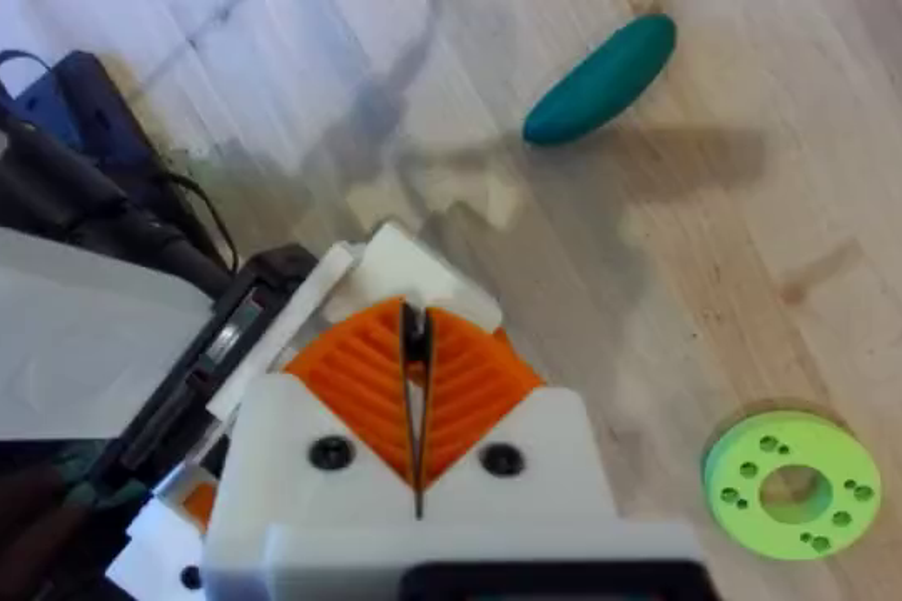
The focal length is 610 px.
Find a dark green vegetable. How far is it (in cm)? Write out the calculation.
Pixel: (605, 79)
Edges: (582, 61), (624, 108)
Apparent size = √((624 - 582)² + (108 - 61)²) = 63 px
Physical size ≈ 3.3 cm
Depth = focal length × physical size / apparent size = 610 × 3.3 / 63 = 32.0 cm
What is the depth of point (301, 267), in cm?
20.3
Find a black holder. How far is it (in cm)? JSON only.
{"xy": [241, 326], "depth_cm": 19.3}
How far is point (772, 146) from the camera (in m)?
0.331
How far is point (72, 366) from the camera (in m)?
0.161
